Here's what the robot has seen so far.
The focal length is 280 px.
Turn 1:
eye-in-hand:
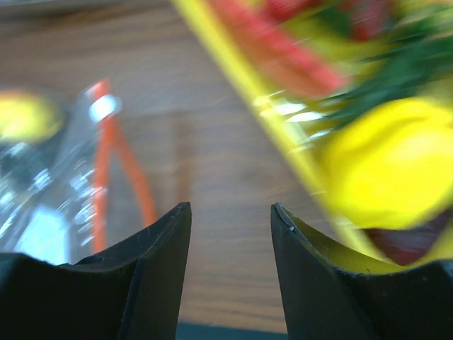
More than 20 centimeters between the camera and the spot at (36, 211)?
yes
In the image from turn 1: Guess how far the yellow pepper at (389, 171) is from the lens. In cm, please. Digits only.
17.7
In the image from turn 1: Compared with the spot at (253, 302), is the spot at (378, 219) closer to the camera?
yes
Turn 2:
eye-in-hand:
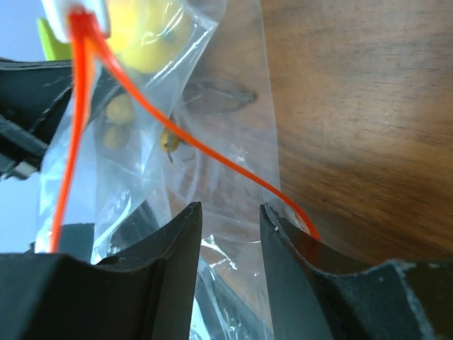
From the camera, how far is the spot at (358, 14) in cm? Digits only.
9.5
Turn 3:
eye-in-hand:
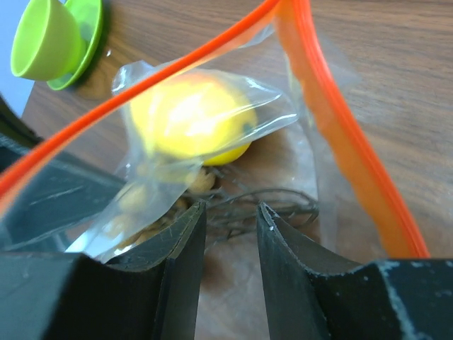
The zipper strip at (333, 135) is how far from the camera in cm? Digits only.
16.3
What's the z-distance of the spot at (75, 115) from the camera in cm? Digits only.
37.2
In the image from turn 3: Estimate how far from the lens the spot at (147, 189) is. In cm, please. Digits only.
18.6
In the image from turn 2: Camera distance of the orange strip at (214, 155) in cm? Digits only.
20.3
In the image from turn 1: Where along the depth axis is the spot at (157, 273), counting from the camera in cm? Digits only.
8.3
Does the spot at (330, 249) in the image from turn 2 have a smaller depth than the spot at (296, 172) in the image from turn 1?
yes
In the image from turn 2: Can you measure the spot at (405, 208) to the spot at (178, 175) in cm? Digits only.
21.4
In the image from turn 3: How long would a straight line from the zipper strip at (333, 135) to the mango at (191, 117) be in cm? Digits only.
8.4
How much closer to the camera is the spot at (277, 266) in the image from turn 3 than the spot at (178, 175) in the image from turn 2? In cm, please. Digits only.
19.7
